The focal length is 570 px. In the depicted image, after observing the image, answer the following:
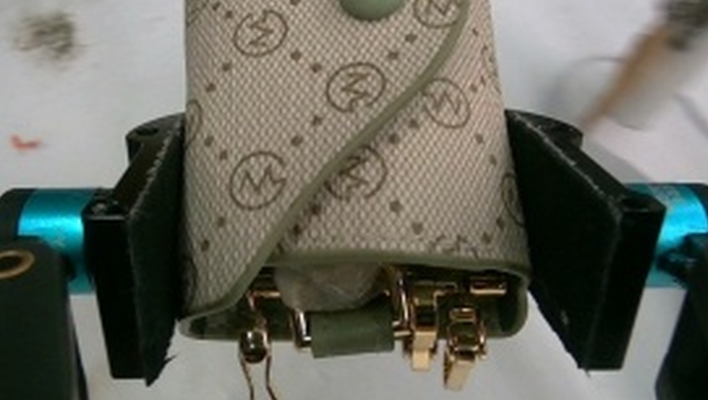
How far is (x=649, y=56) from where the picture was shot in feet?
0.61

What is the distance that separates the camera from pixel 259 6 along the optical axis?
84 millimetres

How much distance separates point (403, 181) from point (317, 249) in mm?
15

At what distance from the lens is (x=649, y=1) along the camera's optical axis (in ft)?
0.99

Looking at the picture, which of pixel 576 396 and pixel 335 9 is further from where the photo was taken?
pixel 576 396

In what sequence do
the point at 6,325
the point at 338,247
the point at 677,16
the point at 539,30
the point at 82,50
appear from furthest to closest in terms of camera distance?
the point at 539,30, the point at 82,50, the point at 677,16, the point at 338,247, the point at 6,325

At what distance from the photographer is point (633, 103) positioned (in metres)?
0.23

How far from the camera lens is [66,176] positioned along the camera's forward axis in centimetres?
19.5

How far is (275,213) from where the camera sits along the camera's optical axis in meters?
0.08

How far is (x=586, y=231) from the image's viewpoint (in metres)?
0.08

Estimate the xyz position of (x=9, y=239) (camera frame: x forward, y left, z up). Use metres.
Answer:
(0.073, 0.047, -0.005)

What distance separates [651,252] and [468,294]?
26 mm

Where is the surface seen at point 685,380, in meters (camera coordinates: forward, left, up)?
(0.076, -0.041, -0.023)

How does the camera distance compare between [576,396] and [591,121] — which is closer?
[576,396]

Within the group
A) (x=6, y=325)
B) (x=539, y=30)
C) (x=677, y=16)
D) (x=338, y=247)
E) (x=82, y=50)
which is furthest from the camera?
(x=539, y=30)

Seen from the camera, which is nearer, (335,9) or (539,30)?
(335,9)

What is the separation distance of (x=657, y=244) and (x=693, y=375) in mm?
16

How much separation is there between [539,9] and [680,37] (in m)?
0.11

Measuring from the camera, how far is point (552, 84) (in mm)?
258

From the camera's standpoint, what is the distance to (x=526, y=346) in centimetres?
19.4

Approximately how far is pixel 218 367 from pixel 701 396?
13.3 centimetres

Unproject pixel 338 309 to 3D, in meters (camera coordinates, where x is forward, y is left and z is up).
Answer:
(0.089, 0.003, -0.017)

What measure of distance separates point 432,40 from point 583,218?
0.105 feet
